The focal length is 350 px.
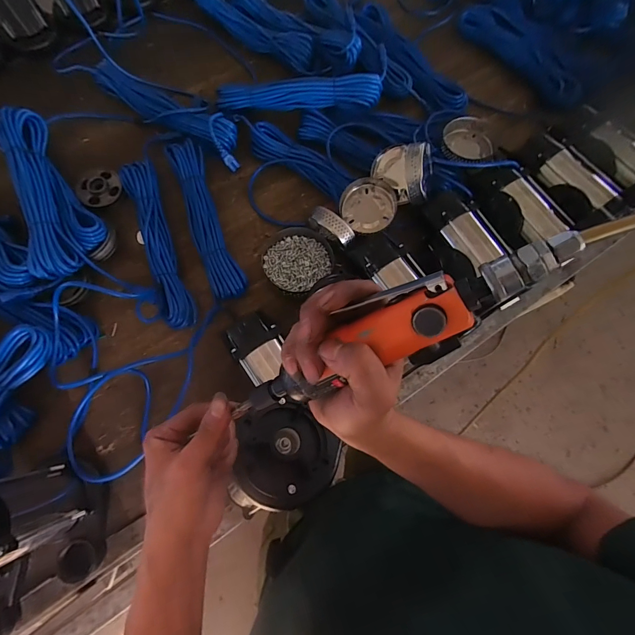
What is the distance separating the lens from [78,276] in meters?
0.646

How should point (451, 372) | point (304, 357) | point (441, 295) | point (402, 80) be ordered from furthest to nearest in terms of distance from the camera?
1. point (451, 372)
2. point (402, 80)
3. point (304, 357)
4. point (441, 295)

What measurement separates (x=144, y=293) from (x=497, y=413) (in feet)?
4.916

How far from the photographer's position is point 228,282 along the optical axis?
0.633 meters

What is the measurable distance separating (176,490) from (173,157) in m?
0.639

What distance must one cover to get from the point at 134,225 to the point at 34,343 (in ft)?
0.945

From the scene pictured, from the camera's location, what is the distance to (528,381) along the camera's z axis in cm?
156.0

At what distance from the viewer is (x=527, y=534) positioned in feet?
0.955

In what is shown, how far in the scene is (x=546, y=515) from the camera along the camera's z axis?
0.291m

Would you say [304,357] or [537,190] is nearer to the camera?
[304,357]

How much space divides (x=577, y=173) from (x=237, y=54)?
0.799 metres

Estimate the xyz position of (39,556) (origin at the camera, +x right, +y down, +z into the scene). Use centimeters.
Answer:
(-42.3, 36.3, 52.9)

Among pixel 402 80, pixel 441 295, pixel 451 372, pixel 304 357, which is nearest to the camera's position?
pixel 441 295

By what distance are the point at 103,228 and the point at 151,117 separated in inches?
10.87

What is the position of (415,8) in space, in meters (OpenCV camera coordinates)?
(0.251, -0.794, 0.896)

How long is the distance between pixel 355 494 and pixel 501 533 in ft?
0.461

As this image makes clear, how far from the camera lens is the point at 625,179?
0.704 m

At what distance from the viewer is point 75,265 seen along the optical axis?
0.612 meters

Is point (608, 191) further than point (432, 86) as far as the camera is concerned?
No

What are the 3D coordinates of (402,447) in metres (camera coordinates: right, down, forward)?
(0.067, 0.103, 0.274)

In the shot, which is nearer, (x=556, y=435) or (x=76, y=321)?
(x=76, y=321)

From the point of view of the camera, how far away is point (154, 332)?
2.150 feet

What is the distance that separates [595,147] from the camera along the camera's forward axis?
72.0cm
